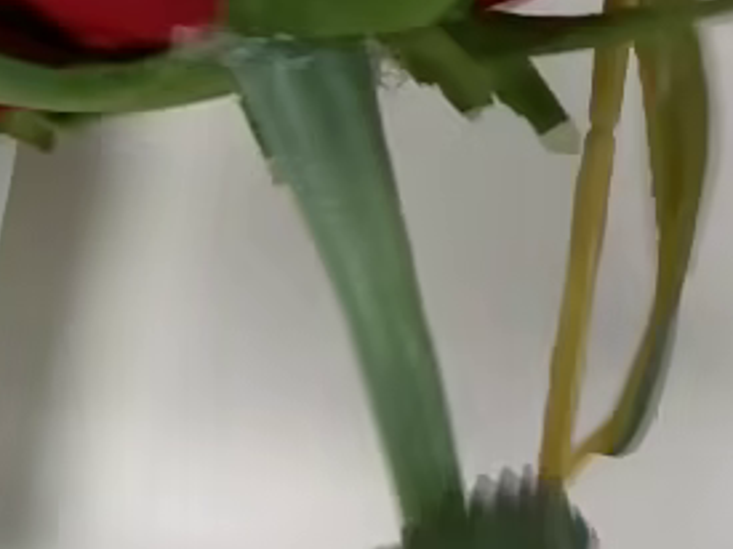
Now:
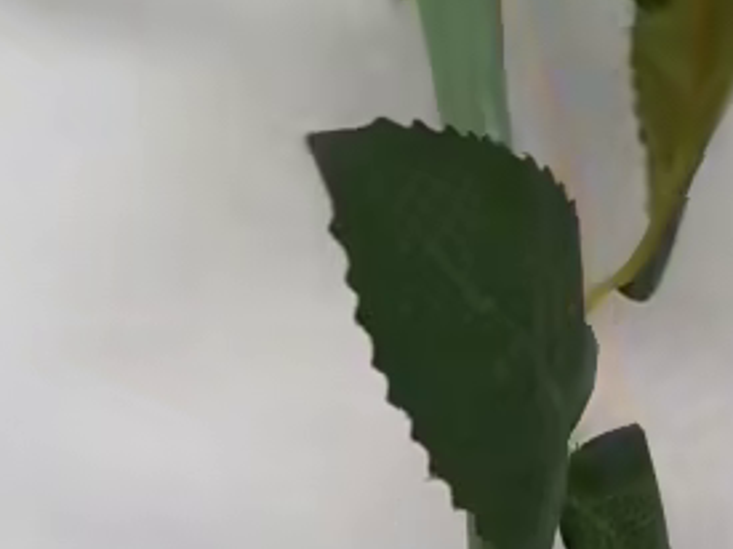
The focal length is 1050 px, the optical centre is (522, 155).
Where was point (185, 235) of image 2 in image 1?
[714, 297]
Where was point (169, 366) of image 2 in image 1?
[682, 434]
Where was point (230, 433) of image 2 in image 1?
out of view
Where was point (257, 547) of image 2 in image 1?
out of view
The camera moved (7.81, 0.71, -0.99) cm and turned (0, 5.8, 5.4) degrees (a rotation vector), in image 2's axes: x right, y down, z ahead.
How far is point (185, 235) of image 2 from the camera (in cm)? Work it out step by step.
Match in image 1: (714, 297)
Lens distortion: small
With the camera's turn undone = (714, 297) rotated by (0, -5.8, -5.4) degrees = (618, 282)
Disparity in x = 618 − 185 = 433 px
Pixels from centre = 618 − 522 = 96 px
Depth = (focal length × move right − pixels from centre × move ahead) ÷ disparity = (1050 × 7.81 − 96 × (-0.99)) ÷ 433 = (8200.5 − (-95.04)) ÷ 433 = 8295.54 ÷ 433 = 19.2 cm
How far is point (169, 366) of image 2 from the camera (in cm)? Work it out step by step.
Match in image 1: (682, 434)
Lens distortion: small
With the camera's turn undone = (682, 434) rotated by (0, -5.8, -5.4) degrees = (600, 420)
Disparity in x = 600 − 169 = 431 px
Pixels from centre = 600 − 522 = 78 px
Depth = (focal length × move right − pixels from centre × move ahead) ÷ disparity = (1050 × 7.81 − 78 × (-0.99)) ÷ 431 = (8200.5 − (-77.22)) ÷ 431 = 8277.72 ÷ 431 = 19.2 cm
